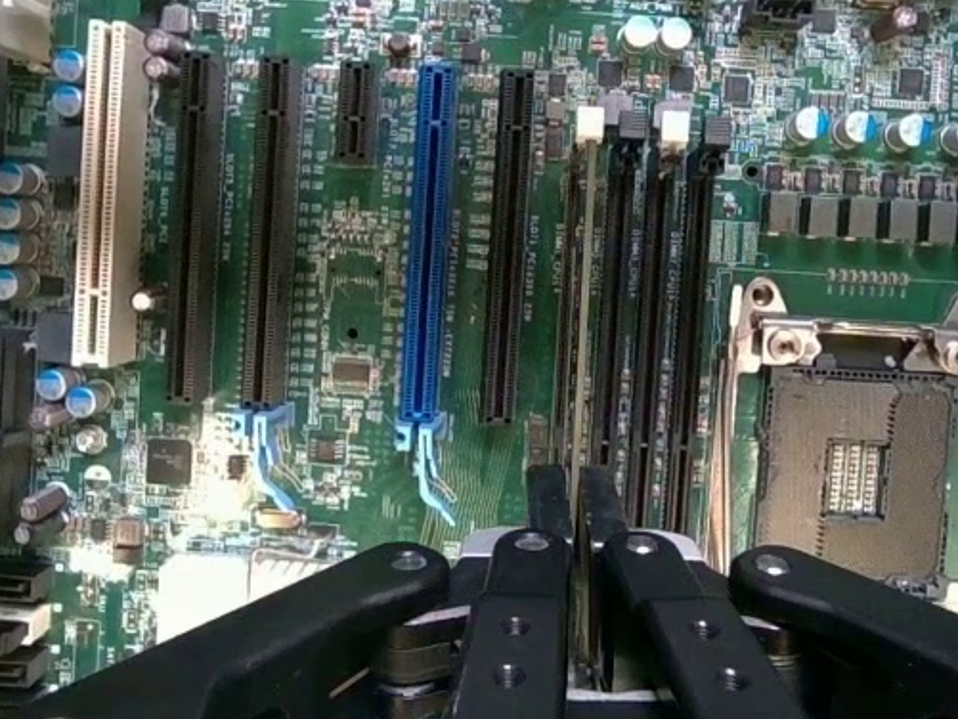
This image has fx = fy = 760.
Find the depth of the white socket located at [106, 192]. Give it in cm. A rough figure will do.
18
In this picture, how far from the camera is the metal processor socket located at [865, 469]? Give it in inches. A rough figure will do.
8
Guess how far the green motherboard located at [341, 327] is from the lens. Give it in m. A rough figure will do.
0.20
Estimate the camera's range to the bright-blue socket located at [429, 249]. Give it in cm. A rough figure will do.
19
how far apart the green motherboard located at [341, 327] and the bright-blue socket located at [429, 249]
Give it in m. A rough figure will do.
0.03
